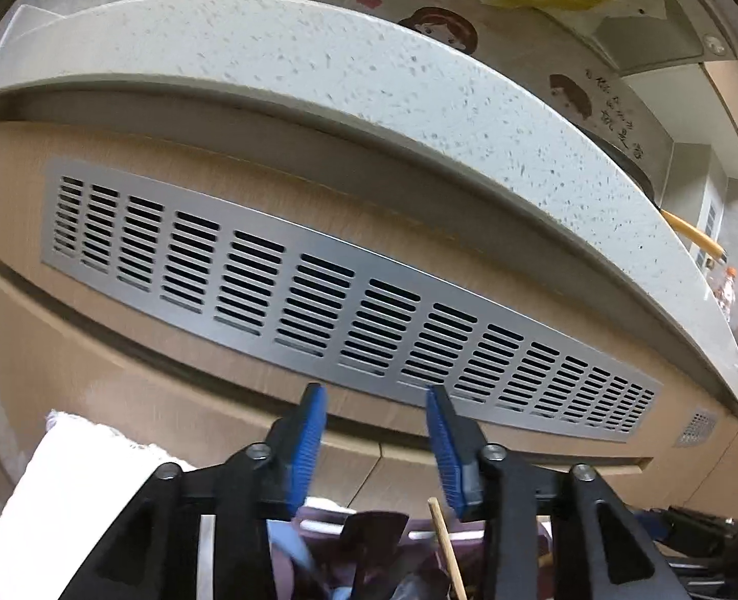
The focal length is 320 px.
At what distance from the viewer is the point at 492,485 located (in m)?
0.066

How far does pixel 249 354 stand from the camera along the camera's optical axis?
0.567 feet

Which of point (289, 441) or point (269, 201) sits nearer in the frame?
point (289, 441)

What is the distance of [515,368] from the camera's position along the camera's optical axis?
0.188 meters

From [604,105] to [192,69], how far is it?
1.046 m

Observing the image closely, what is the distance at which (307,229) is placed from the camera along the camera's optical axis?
0.497 feet

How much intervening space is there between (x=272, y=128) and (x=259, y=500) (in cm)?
15.3

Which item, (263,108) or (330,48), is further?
(263,108)

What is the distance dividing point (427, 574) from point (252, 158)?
0.246 m

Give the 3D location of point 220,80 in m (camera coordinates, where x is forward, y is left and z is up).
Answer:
(0.102, 0.065, 0.097)

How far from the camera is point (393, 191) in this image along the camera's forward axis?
149 mm

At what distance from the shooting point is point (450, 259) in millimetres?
162

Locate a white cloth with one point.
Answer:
(66, 500)

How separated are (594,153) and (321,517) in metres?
0.239

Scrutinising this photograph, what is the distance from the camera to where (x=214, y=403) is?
0.632 feet

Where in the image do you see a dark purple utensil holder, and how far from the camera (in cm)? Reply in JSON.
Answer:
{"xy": [424, 530], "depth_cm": 14.3}

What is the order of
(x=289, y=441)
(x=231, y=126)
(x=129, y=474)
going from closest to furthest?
(x=289, y=441) → (x=231, y=126) → (x=129, y=474)

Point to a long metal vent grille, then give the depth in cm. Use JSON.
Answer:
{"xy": [322, 305], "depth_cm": 16.5}

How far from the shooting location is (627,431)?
23.5 centimetres

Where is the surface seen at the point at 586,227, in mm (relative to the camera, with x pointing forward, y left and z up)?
(134, -115, 39)

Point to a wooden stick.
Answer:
(450, 556)
